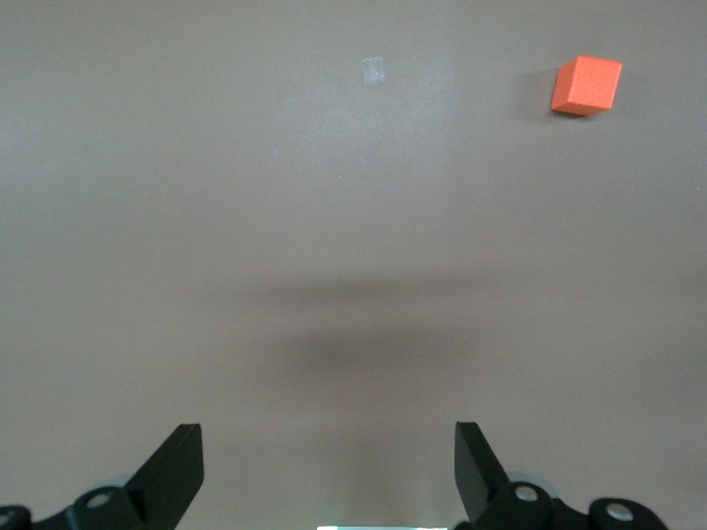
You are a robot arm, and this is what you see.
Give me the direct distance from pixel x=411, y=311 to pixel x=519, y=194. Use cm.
about 20.2cm
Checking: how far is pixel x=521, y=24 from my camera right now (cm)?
about 49.6cm
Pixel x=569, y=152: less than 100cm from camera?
yes
